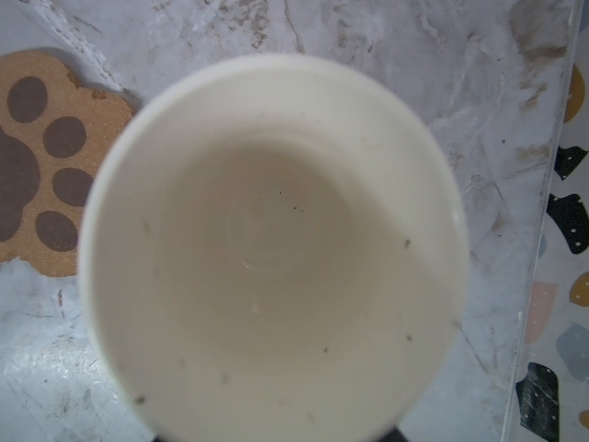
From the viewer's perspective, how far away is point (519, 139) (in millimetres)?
182

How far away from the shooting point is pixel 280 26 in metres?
0.152

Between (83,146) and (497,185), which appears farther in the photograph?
(497,185)

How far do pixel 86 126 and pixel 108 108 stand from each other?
16 mm

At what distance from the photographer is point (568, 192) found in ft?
0.762

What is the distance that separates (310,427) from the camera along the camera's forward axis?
0.059m

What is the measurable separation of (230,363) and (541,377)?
0.987 feet

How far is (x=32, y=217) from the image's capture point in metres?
0.131

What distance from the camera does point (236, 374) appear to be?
68mm

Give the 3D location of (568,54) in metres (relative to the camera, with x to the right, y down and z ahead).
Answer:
(0.189, -0.108, 0.184)

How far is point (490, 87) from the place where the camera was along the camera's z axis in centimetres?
17.6

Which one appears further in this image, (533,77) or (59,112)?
(533,77)

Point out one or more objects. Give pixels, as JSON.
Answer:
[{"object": "mug", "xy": [276, 249]}]

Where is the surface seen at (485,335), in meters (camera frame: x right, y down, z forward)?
(0.136, 0.076, 0.187)

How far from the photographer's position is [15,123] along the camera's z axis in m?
0.127

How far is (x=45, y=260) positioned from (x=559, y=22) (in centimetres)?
36.0

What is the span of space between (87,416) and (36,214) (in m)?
0.120

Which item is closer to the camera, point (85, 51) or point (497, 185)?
point (85, 51)
